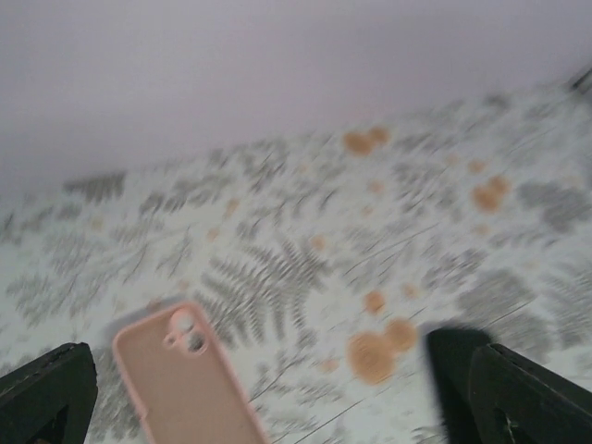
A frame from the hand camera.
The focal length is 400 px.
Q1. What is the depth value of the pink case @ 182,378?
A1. 31.2 cm

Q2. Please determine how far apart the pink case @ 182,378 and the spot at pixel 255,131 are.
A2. 26.8 cm

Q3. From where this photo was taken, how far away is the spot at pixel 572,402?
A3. 6.6 cm

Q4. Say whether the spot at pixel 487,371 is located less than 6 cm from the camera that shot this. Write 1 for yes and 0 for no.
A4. 0

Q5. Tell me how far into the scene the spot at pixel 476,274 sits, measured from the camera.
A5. 45.9 cm

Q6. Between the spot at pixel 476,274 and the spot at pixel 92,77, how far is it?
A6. 42.8 cm

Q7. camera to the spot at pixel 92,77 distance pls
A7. 29.8 cm

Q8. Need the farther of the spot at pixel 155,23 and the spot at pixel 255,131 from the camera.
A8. the spot at pixel 255,131

